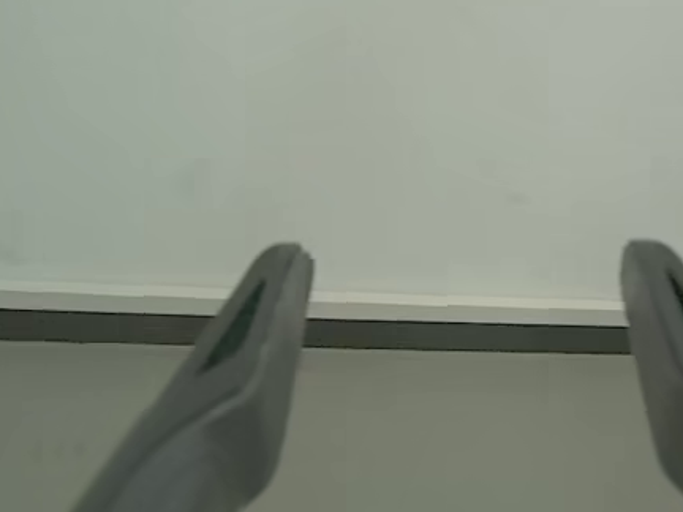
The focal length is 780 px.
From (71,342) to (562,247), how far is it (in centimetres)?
48.2

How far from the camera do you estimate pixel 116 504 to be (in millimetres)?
73

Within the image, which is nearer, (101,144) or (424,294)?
(101,144)

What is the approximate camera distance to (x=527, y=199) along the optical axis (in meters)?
0.697

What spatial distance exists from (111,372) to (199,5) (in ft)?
1.179

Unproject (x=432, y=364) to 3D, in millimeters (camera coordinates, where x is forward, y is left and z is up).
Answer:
(791, -95, -111)

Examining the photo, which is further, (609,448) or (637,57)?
(609,448)

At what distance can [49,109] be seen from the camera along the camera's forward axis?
64.9cm

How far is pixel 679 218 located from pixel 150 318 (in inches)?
20.35

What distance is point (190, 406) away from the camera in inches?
3.32

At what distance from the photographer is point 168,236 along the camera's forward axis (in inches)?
28.42

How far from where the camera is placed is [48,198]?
2.290 feet

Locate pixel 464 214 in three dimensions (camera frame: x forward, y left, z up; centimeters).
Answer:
(70.6, -11.5, 3.9)

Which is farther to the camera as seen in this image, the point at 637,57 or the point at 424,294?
the point at 424,294

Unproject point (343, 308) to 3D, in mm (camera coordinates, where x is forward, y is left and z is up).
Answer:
(760, -5, -51)

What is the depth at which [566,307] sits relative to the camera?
29.96 inches

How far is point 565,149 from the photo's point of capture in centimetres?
66.4

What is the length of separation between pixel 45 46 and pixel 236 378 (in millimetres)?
598

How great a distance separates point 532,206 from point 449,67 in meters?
0.163

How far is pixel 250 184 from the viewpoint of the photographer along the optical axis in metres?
0.689

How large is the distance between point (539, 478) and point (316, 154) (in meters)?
0.348
